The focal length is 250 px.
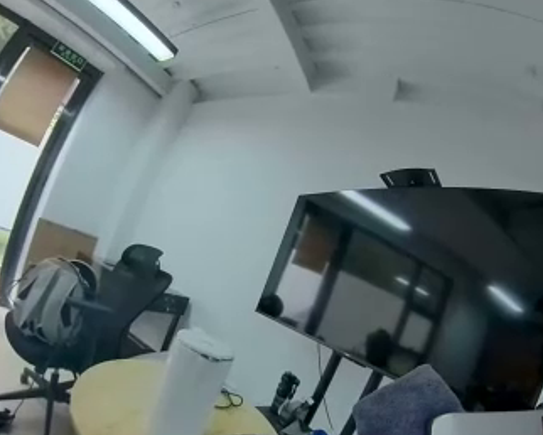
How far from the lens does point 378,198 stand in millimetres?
1087

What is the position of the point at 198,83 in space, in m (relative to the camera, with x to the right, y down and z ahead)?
(-0.722, -1.465, 2.674)

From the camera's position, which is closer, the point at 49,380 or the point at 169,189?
the point at 49,380

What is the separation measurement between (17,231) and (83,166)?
89.3 centimetres

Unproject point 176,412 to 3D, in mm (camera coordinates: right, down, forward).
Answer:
(-173, 356, 355)

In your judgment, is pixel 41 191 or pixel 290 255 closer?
pixel 290 255

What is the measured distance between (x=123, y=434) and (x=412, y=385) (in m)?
0.517

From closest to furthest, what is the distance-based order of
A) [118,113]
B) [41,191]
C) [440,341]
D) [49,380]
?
[440,341]
[49,380]
[41,191]
[118,113]

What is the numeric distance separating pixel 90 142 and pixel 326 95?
209.5cm

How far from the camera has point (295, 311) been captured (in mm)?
1113

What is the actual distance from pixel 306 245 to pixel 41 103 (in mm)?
2648

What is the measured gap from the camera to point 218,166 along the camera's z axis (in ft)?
7.007

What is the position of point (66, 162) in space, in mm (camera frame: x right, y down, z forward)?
(-1812, -629, 1969)

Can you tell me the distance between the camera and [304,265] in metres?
1.206

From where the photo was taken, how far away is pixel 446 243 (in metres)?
0.797

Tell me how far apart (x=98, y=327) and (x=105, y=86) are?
7.901ft

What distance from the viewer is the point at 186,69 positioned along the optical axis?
251.7cm

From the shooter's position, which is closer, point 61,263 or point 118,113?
point 61,263

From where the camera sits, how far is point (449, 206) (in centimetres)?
84.6

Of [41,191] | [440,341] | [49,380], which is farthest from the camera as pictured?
[41,191]

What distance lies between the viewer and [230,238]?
1801 millimetres

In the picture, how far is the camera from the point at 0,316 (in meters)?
1.373
